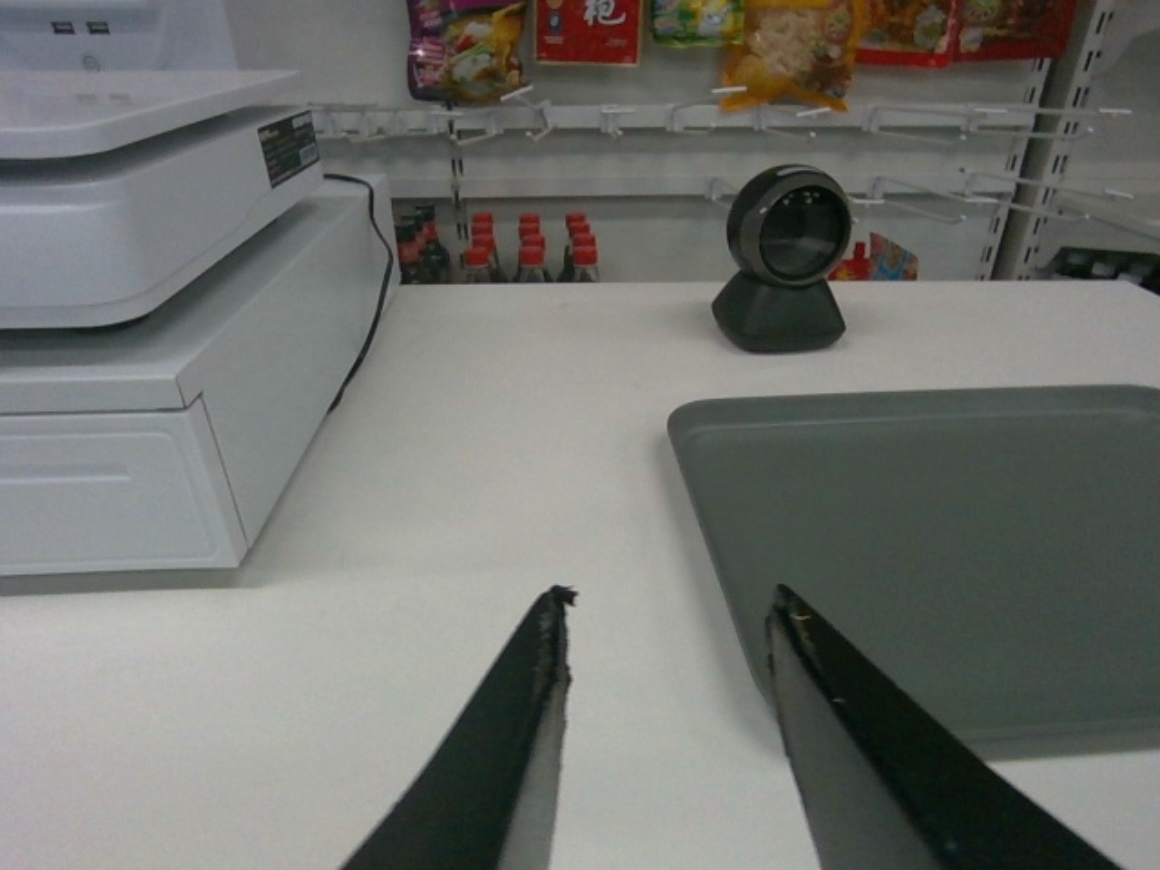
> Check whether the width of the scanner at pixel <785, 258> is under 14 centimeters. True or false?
true
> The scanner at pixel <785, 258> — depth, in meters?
approximately 0.572 meters
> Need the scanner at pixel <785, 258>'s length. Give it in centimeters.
approximately 14.0 centimeters
